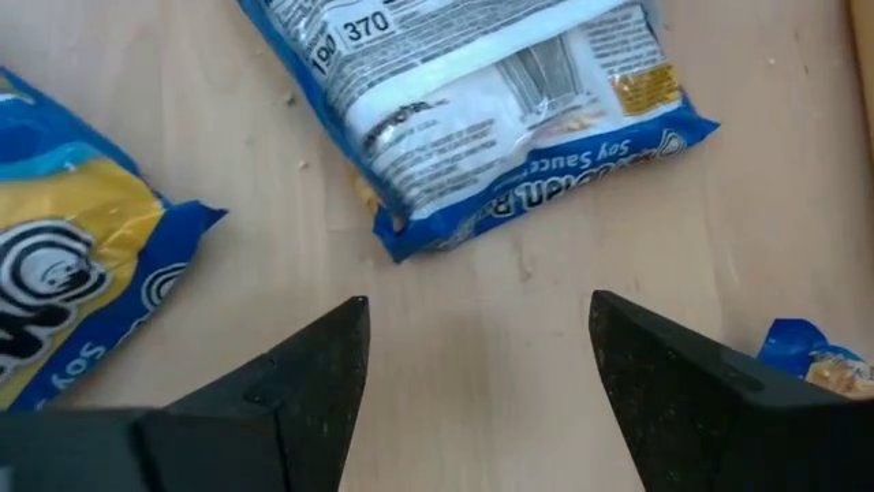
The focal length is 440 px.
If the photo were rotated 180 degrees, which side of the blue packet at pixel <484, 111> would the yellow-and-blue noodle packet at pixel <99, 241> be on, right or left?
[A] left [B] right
[B]
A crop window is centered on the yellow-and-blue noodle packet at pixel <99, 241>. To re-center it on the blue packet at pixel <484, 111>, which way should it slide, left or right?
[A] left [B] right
[B]
